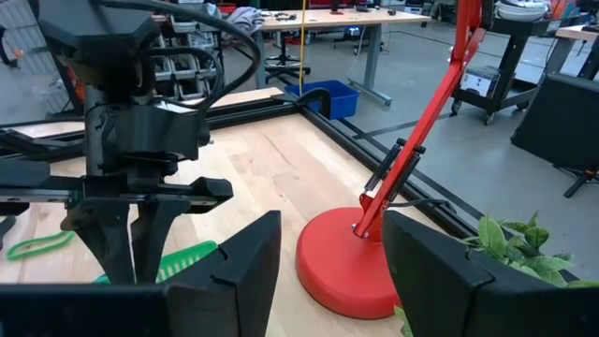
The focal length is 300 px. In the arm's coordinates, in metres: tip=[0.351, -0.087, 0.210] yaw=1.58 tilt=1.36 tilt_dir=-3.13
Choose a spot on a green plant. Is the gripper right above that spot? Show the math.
Green plant: at (517, 252)
Spot straight below the gripper: below the image
Gap right in the image ≈ 0.124 m
Gap up in the image ≈ 0.049 m
Image right, in the arm's axes = (cos(yaw), sin(yaw)) = (cos(1.58), sin(1.58)) = (-0.009, 1.000)
Image up, in the arm's axes = (-sin(yaw), cos(yaw)) = (-1.000, -0.009)
Move = gap right × image right + gap up × image up = 0.124 × (-0.009, 1.000) + 0.049 × (-1.000, -0.009) = (-0.050, 0.124) m
New position = tip + move = (0.351, -0.087) + (-0.050, 0.124) = (0.301, 0.037) m
Distance to move = √((-0.050)² + 0.124²) = 0.134 m
Lined up (within 0.02 m)? 0.134 ≥ 0.02, so no
